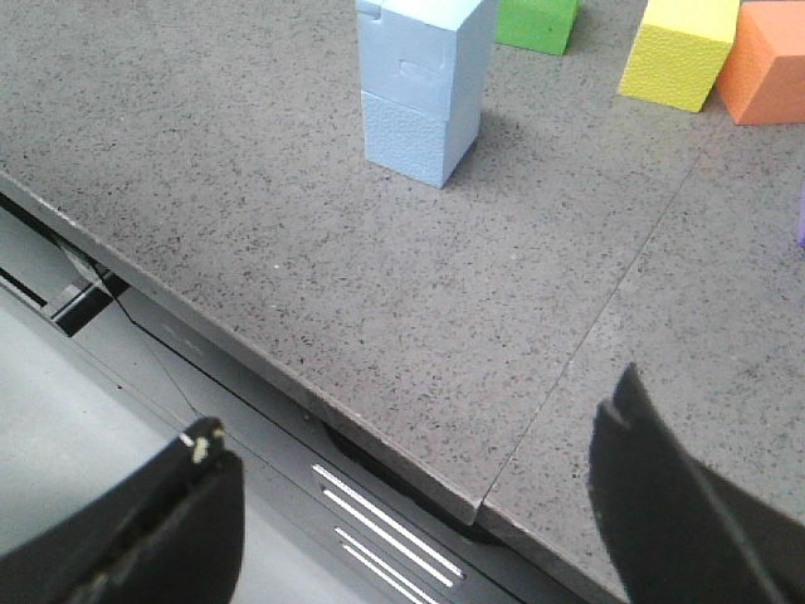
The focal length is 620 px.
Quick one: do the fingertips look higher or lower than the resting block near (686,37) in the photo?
Lower.

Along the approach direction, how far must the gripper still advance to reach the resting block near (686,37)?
Approximately 35.6 centimeters.

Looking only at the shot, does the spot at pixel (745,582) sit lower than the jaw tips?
Yes.

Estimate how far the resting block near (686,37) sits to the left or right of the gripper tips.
18.7 centimeters right.

